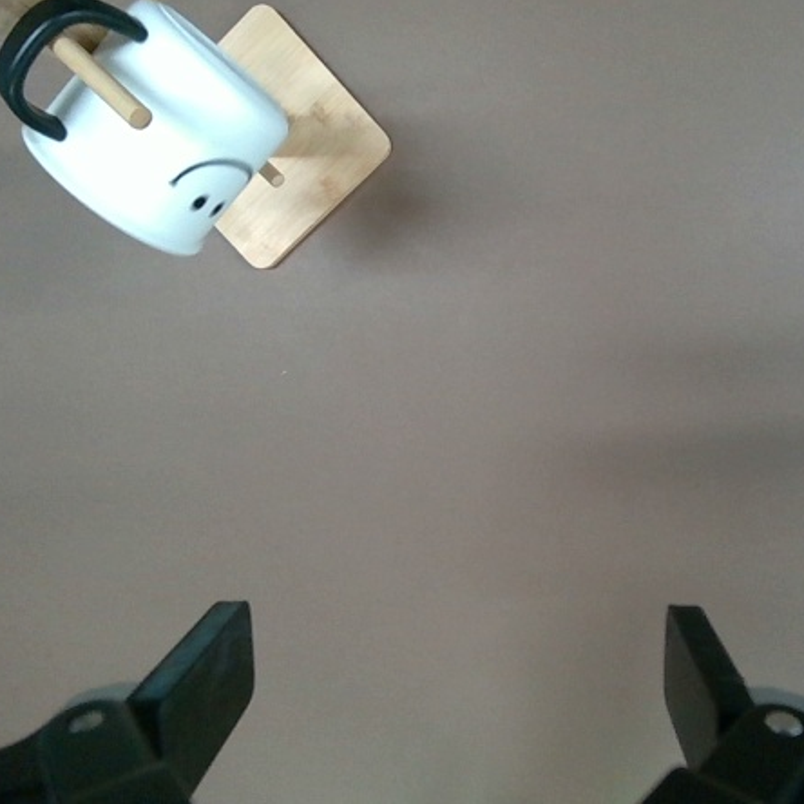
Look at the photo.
Please give the horizontal and the vertical move that line up the jaws with the black handle at pixel [60, 11].
Answer:
Left 6.8 inches, up 8.0 inches.
How much approach distance remains between the fingertips and the black handle at pixel [60, 11]?
Answer:
Approx. 5.6 inches.
